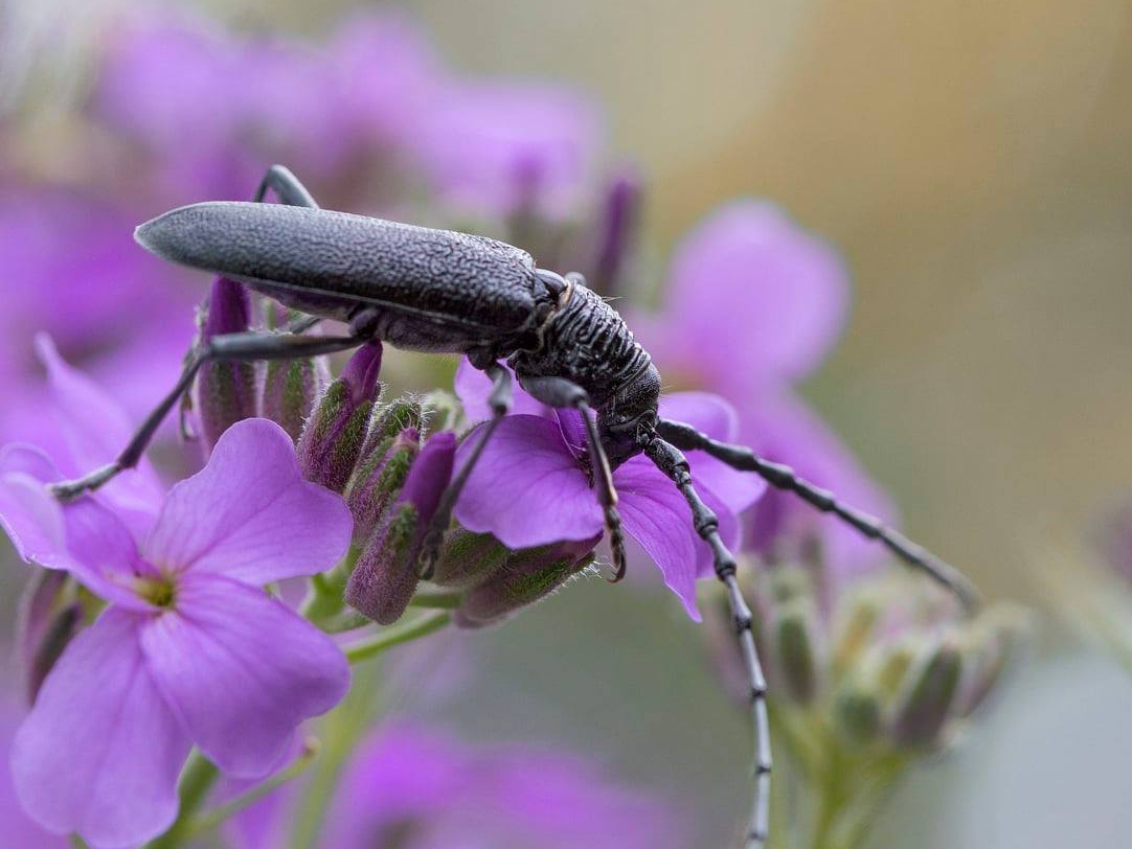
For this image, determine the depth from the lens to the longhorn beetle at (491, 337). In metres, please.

Estimated at 0.105 m.

